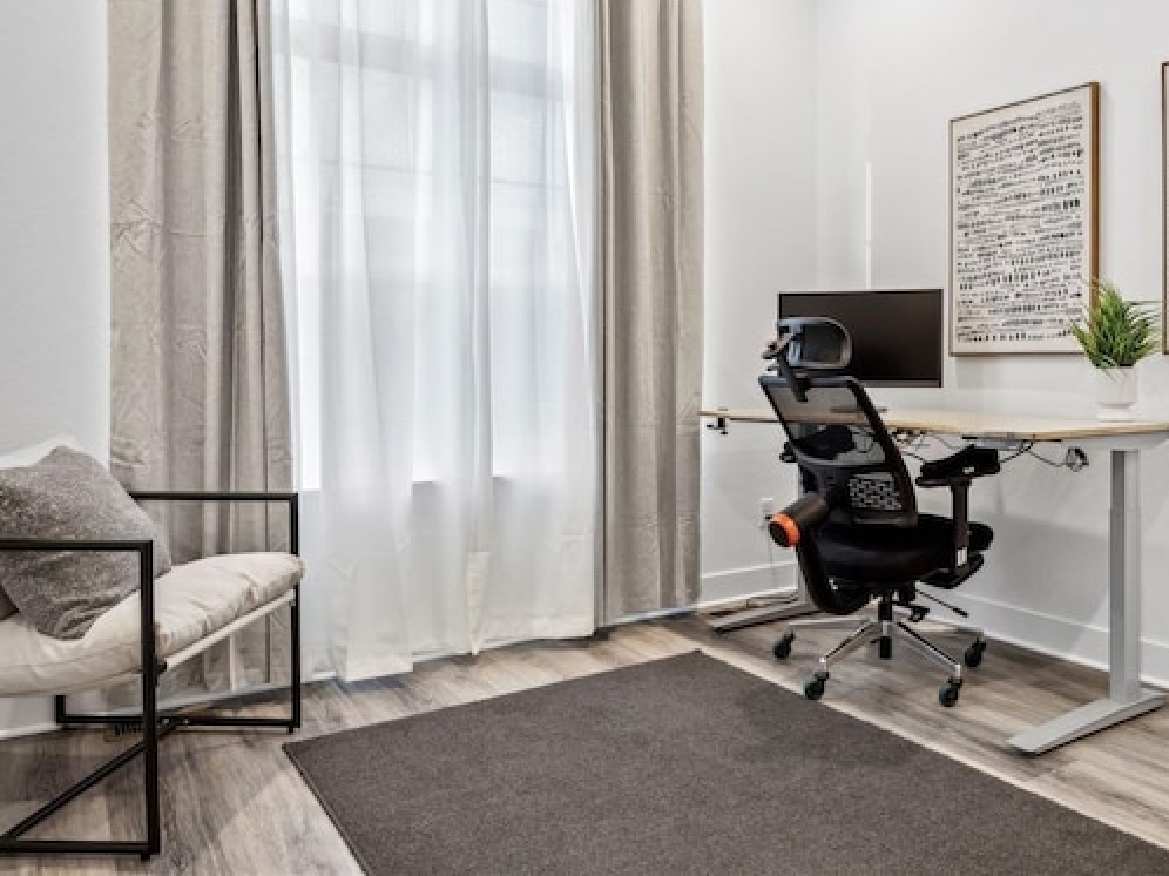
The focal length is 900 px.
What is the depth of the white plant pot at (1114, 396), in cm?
278.3
